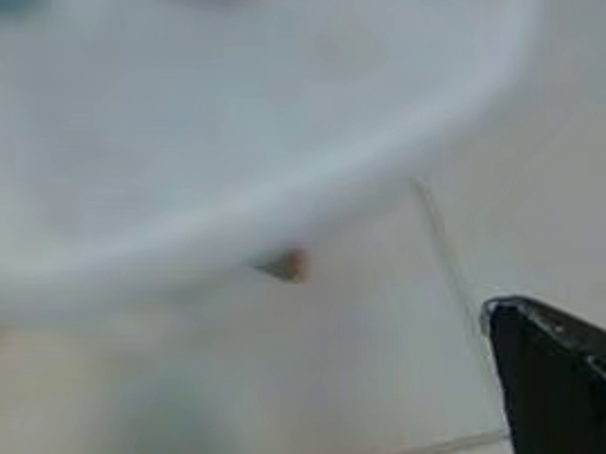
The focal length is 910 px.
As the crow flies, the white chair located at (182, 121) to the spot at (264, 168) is 0.047 meters.
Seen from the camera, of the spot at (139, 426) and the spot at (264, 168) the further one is the spot at (139, 426).
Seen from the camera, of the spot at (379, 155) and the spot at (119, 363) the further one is the spot at (119, 363).
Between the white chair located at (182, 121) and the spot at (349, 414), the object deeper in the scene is the spot at (349, 414).
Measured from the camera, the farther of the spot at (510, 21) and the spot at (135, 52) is the spot at (510, 21).
